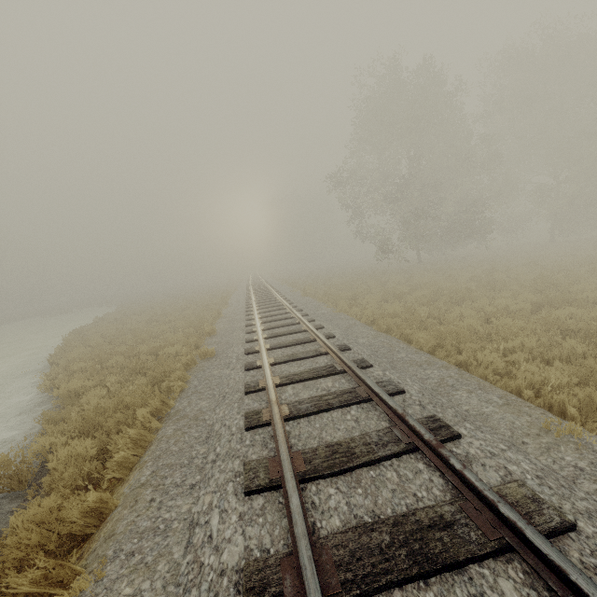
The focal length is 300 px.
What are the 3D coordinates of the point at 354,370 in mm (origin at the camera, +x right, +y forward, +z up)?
(992, 5246, -1271)

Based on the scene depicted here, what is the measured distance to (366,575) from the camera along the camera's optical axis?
2.11 meters

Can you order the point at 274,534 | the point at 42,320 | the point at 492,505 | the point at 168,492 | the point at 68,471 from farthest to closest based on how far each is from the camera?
the point at 42,320, the point at 68,471, the point at 168,492, the point at 274,534, the point at 492,505

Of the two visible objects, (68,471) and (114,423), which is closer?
(68,471)

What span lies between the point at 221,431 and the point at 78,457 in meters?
2.38

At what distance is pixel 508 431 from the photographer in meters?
3.66

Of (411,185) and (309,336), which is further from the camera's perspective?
(411,185)

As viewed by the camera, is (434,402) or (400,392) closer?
(434,402)

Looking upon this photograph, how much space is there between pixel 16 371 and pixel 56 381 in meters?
6.74

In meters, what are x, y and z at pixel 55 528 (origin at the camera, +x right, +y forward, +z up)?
(-2.78, 3.41, -2.63)

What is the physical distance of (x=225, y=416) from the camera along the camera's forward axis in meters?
4.88

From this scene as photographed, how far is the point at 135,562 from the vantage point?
2.70 m

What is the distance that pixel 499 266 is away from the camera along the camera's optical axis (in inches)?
779

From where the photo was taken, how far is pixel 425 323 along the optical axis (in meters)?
9.07

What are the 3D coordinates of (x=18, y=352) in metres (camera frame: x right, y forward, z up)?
(-17.93, 19.09, -3.43)

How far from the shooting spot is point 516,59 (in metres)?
24.0

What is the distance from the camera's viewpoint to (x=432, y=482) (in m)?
2.88

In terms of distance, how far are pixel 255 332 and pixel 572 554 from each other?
8909mm

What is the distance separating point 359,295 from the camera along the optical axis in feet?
52.5

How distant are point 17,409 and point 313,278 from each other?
24737 mm

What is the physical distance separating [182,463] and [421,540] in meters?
3.06

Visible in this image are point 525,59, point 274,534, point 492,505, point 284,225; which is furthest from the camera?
point 284,225
